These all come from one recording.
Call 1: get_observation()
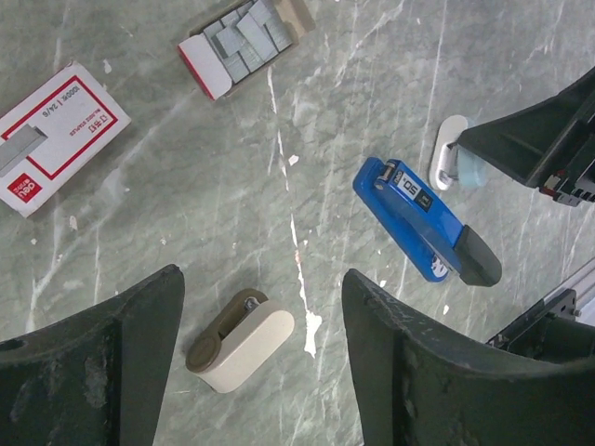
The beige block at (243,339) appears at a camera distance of 229 mm.
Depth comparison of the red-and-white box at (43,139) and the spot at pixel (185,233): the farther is the spot at pixel (185,233).
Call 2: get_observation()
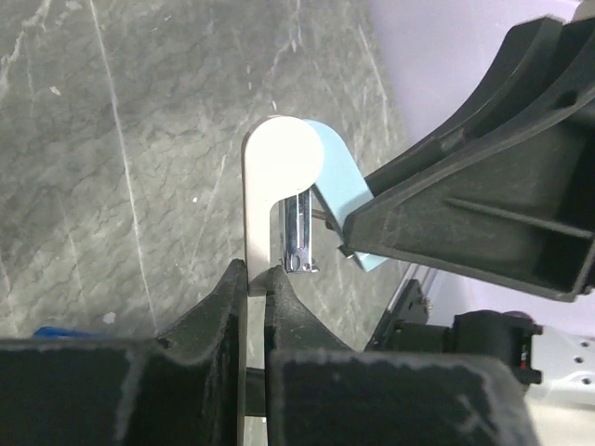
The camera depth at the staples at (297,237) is 141 mm.
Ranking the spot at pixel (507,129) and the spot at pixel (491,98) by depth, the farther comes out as the spot at pixel (491,98).
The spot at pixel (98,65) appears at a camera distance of 234 mm.
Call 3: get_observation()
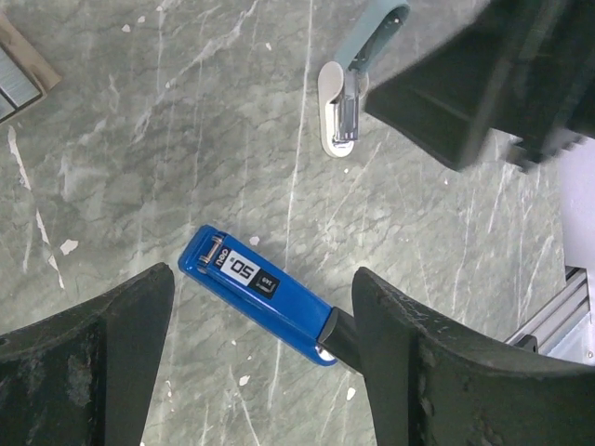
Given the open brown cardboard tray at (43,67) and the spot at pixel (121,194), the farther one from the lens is the spot at pixel (121,194).
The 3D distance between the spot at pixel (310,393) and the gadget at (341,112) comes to 211 mm.
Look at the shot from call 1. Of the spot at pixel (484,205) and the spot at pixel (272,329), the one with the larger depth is the spot at pixel (484,205).
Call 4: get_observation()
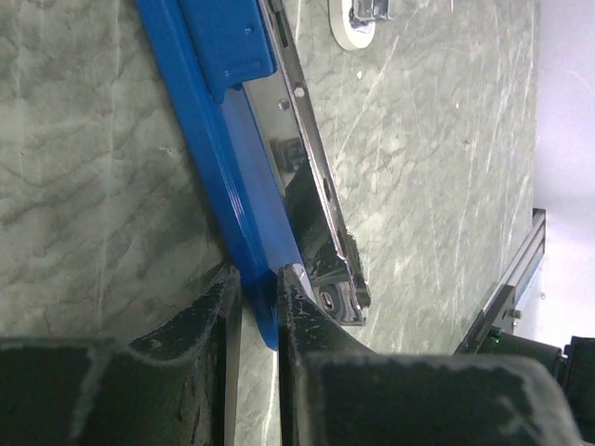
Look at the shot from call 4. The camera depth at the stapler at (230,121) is 126 mm.
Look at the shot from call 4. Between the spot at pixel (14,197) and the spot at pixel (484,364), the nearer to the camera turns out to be the spot at pixel (484,364).
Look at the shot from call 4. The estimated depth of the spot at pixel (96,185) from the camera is 110 mm.
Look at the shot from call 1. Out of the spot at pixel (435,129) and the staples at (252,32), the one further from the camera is the spot at pixel (435,129).
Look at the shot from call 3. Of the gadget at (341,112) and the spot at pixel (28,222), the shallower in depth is the spot at pixel (28,222).
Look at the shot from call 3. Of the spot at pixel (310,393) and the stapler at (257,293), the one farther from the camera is the spot at pixel (310,393).
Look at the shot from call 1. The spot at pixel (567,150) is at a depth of 284 mm.
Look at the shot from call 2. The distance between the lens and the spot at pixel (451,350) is 429 mm.
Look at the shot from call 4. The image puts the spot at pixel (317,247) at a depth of 140 mm.
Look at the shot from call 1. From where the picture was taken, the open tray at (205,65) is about 218 mm away.
